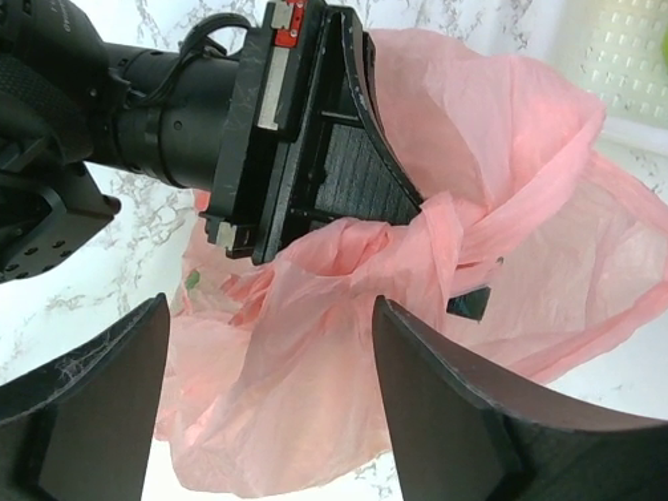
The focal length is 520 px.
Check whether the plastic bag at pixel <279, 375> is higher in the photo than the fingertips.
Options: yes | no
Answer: no
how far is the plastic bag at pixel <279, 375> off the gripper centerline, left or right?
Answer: Right by 4 mm.
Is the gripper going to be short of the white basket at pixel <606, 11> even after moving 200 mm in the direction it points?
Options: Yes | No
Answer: Yes
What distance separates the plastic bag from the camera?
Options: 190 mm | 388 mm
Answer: 190 mm
